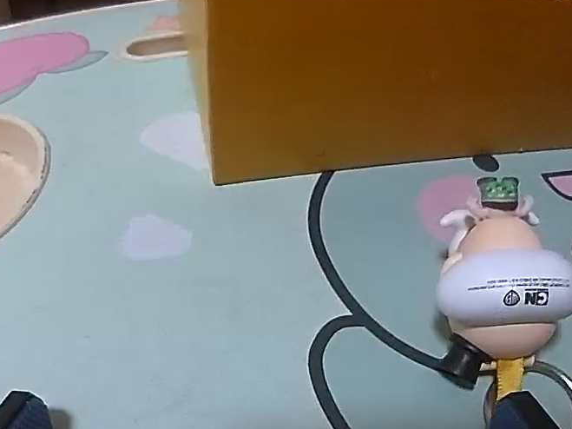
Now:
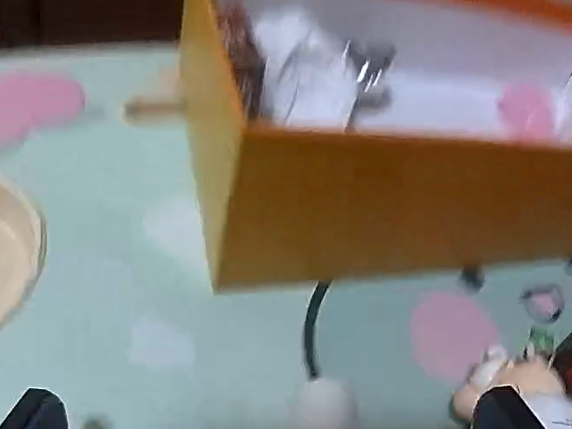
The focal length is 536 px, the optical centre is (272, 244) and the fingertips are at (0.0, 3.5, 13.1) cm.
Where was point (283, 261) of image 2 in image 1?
[278, 145]
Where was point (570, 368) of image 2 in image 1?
out of view
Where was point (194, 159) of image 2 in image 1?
[192, 74]
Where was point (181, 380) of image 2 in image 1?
[177, 266]
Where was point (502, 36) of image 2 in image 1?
out of view
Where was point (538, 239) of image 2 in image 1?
[551, 122]
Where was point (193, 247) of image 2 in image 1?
[194, 151]
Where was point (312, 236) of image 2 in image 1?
[305, 112]
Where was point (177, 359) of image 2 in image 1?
[173, 247]
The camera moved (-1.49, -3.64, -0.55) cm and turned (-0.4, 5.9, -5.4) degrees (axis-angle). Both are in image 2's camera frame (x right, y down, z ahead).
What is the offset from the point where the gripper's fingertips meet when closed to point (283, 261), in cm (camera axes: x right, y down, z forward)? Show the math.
In image 1: (278, 145)
Lens distortion: small
Without the rotation = (278, 145) rotated by (0.4, -5.9, 5.4) degrees = (232, 139)
Disparity in y = 139 - 261 = -122 px
Pixels from centre = 139 - 244 = -105 px
Depth = (focal length × move down - pixels from centre × move ahead) / disparity = (536 × (-3.64) - (-105) × (-0.55)) / (-122) = (-1951.04 - 57.75) / (-122) = -2008.79 / (-122) = 16.5 cm
Right of the camera = (x - centre x) × depth / focal length = (283 - 272) × 16.5 / 536 = 0.3 cm
Down from the camera = (y - centre y) × depth / focal length = (261 - 244) × 16.5 / 536 = 0.5 cm
From the fingertips = (right, down, depth) - fingertips = (0.3, 0.5, 16.5) - (0.0, 3.5, 13.1) = (0.3, -3.0, 3.4) cm
Is that point where the fingertips would close? no
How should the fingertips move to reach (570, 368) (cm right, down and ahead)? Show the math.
In image 1: out of view, so can't triangulate
Depth ≈ 15.0 cm
Right of the camera ≈ 9.6 cm
Down from the camera ≈ 4.0 cm
From the fingertips = (right, down, depth) - fingertips = (9.6, 4.0, 15.0) - (0.0, 3.5, 13.1) = (9.6, 0.5, 1.9) cm
Is that point where the fingertips would close? no
